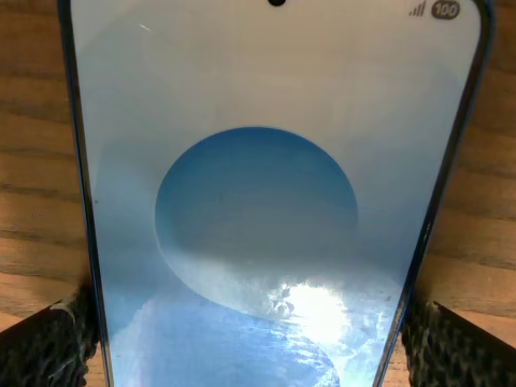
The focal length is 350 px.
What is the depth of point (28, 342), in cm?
7.3
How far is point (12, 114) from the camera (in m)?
0.07
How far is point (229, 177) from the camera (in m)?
0.07
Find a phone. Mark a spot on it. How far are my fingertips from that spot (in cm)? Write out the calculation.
Where the fingertips would meet: at (250, 317), depth ≈ 9.5 cm
Phone: at (271, 111), depth ≈ 6.5 cm
Forward = object depth - fingertip depth = 6.5 - 9.5 = -3.0 cm
Right of the fingertips ≈ 0.4 cm
Down from the fingertips ≈ -4.9 cm
Distance = sqrt(forward^2 + right^2 + down^2) = sqrt((-3.0)^2 + 0.4^2 + (-4.9)^2) = 5.8 cm
